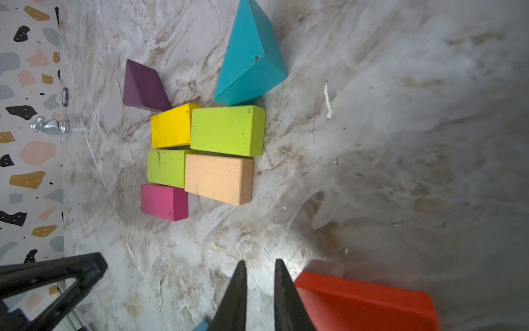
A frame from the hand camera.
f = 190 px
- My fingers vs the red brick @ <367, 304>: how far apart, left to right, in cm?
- Right 4.6 cm
